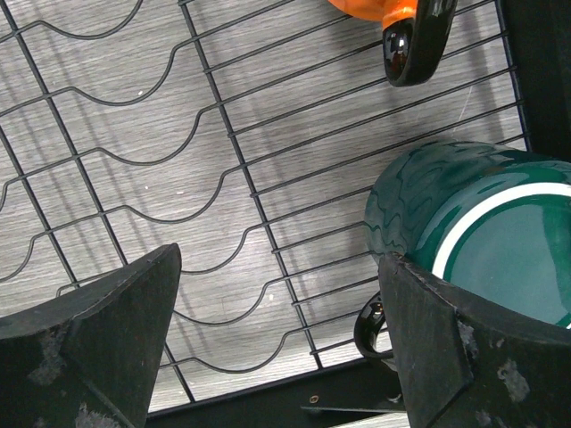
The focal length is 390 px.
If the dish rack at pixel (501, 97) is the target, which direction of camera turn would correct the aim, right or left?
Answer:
right
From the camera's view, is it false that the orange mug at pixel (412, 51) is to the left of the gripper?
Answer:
yes
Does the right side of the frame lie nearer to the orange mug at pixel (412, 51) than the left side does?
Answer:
yes
